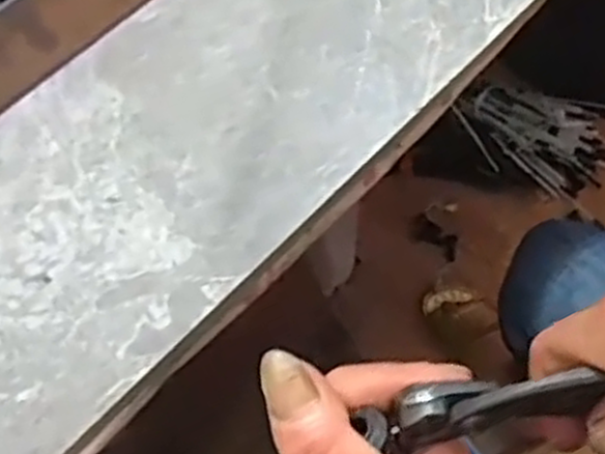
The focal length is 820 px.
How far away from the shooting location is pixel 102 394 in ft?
1.236

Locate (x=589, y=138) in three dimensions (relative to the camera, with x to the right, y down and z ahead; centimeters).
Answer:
(42.8, -13.2, 116.3)

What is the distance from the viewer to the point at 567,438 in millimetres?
286

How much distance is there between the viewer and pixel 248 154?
0.405 metres

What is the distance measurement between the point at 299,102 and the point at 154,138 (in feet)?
0.233

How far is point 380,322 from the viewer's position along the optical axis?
3.786ft

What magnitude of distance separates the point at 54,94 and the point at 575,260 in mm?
384

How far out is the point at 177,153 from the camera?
41.3 centimetres

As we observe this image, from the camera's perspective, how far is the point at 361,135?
398 millimetres

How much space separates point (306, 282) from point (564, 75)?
483mm

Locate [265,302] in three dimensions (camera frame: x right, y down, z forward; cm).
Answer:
(-3.4, 8.7, 99.6)

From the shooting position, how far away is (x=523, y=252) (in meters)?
0.676

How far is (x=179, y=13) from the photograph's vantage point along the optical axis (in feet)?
1.466

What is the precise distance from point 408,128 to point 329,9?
0.077 m

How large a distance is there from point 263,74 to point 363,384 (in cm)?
19.6

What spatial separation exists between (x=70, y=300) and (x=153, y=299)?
0.037m

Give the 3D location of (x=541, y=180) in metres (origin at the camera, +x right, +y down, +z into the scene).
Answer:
(0.367, -0.071, 1.212)

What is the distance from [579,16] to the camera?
0.999 m
